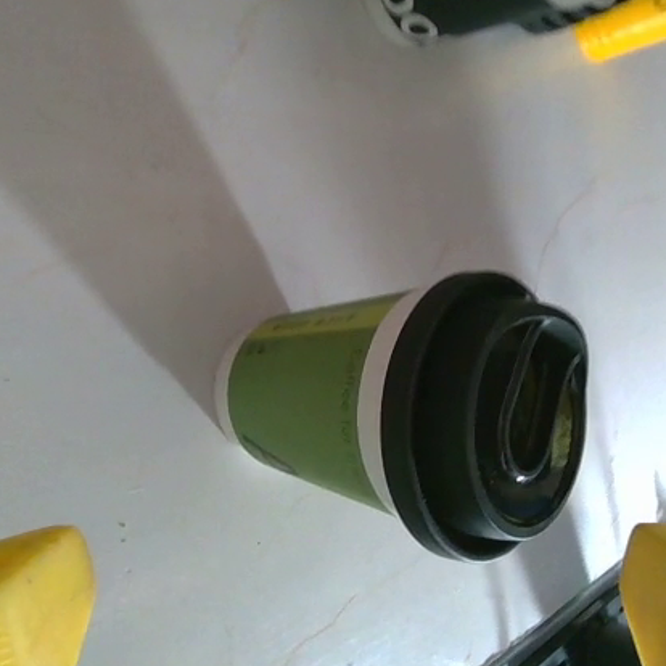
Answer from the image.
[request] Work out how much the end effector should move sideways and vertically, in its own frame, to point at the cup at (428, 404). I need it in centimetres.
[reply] right by 2.1 centimetres / down by 2.4 centimetres
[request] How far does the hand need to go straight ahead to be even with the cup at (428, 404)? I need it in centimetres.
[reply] 7.8 centimetres
